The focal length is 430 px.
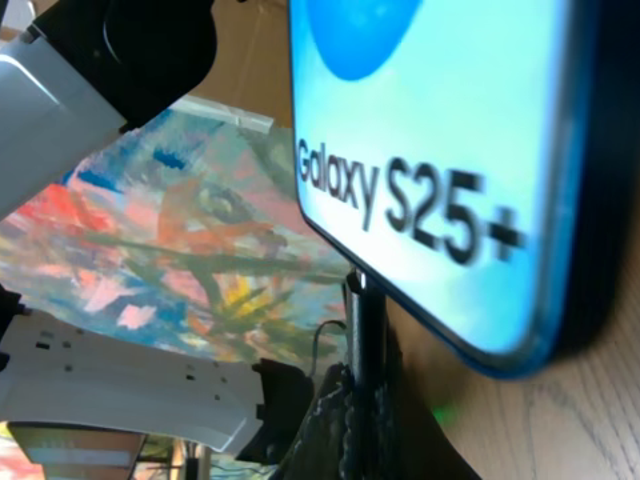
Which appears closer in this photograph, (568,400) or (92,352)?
(568,400)

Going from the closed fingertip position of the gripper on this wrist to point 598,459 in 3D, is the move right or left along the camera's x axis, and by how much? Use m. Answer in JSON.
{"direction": "right", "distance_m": 0.164}

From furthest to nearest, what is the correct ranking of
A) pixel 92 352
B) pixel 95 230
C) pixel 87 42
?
1. pixel 95 230
2. pixel 92 352
3. pixel 87 42

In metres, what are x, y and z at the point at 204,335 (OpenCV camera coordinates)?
(-0.367, 0.307, 1.430)

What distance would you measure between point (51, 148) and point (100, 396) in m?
0.193

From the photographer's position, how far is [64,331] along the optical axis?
0.331 metres

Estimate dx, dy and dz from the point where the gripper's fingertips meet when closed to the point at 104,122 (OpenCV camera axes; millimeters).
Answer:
(-106, -89, 113)

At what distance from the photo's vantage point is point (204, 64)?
20.7cm

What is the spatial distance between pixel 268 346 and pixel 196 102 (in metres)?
0.964

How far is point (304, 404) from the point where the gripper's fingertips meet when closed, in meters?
0.327

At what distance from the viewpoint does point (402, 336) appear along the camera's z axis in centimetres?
47.9

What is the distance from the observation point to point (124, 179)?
919mm

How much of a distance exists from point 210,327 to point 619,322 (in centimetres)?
127.5

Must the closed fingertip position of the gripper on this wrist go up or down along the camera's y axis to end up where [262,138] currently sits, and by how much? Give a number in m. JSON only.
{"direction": "up", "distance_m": 0.236}

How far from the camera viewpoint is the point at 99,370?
0.326 m

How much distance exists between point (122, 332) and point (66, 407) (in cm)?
113.5

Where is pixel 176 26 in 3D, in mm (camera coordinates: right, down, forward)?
(-61, -93, 191)

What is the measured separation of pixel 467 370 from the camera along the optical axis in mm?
374

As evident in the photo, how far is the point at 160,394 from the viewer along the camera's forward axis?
34.2 centimetres

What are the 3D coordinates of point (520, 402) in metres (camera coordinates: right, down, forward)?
(0.152, 0.122, 0.314)

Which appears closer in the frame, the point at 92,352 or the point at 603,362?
the point at 603,362

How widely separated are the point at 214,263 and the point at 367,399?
1115 mm

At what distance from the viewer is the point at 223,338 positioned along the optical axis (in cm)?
145.4

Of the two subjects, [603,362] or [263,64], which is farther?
[263,64]

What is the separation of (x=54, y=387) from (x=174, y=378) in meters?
0.080

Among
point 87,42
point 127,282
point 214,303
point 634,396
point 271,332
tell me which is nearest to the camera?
point 87,42

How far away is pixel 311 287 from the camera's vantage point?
1283mm
